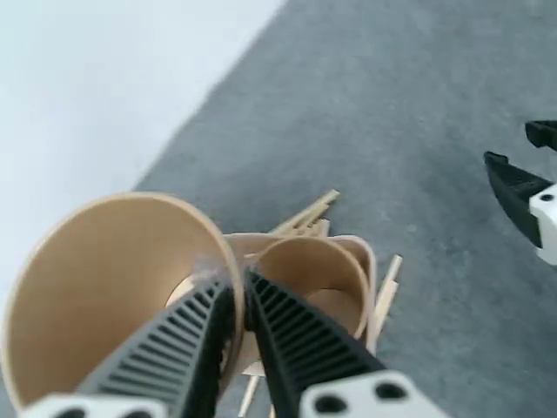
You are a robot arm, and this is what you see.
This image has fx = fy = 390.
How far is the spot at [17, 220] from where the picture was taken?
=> That's 17.5 inches.
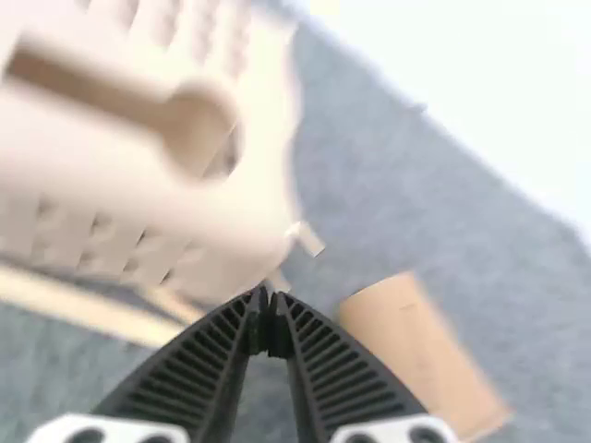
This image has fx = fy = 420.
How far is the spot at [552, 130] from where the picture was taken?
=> That's 18.4 inches.
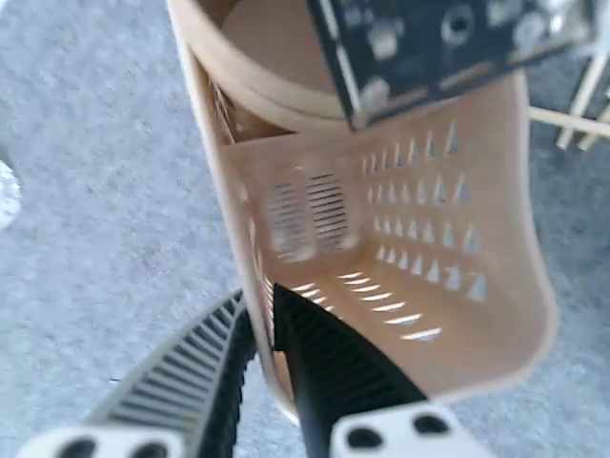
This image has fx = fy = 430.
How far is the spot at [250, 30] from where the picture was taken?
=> That's 9.7 inches.
